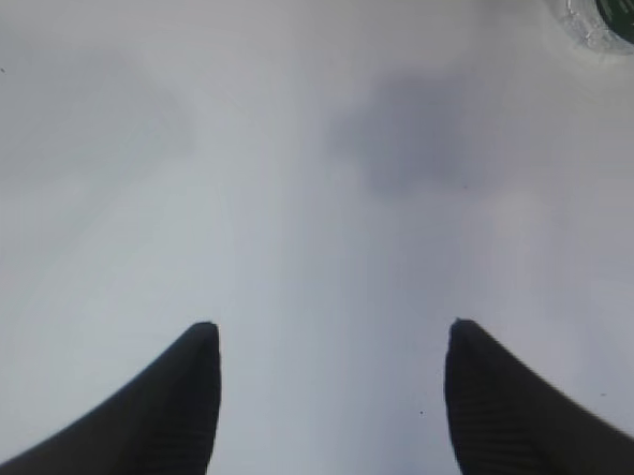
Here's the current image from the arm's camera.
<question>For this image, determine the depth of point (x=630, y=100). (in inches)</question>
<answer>10.9 inches</answer>
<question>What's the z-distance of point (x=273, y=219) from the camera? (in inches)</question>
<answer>10.5 inches</answer>
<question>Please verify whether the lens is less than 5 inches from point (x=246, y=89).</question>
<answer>No</answer>
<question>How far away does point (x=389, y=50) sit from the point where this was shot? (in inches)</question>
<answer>10.3 inches</answer>
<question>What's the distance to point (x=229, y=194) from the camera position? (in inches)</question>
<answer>10.3 inches</answer>
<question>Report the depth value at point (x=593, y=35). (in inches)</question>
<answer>10.2 inches</answer>
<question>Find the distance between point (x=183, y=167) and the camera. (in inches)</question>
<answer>10.2 inches</answer>
